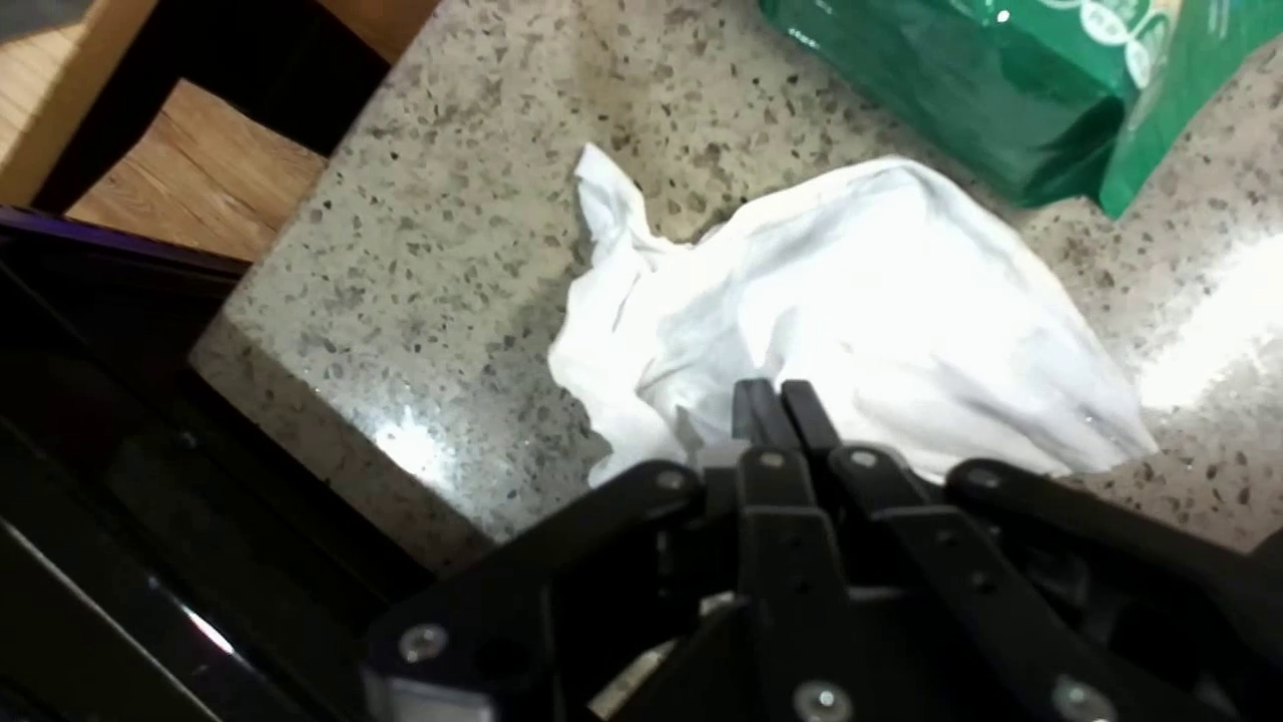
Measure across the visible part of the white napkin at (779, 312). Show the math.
Real size ≈ 12.5 cm
Endpoints: (567, 315), (1076, 309)
Size in the image = √((1076 - 567)² + (315 - 309)²) = 509 px
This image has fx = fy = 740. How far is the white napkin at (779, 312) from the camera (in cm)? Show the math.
Distance = focal length · real size / size in the image = 740 · 12.5 / 509 = 18.2 cm
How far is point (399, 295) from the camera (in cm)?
20.7
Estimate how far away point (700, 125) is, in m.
0.197
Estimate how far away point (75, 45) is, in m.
0.282
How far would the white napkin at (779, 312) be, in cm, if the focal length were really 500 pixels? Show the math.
Distance = focal length · real size / size in the image = 500 · 12.5 / 509 = 12.3 cm
